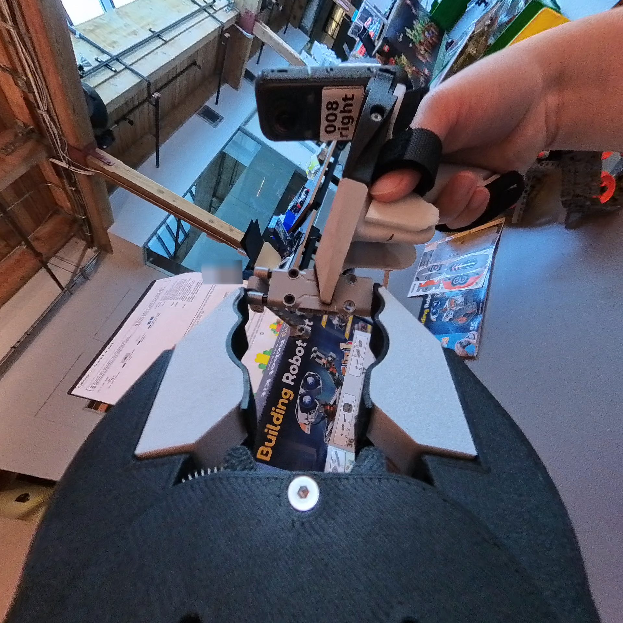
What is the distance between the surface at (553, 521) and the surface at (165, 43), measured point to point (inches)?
Approximately 230 inches.
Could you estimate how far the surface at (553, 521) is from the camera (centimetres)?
5 centimetres, roughly.
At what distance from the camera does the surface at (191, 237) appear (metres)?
4.51 metres or so.
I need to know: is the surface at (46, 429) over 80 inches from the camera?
Yes
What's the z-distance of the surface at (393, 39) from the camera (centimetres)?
The depth is 93 centimetres.
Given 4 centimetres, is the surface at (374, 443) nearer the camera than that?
No
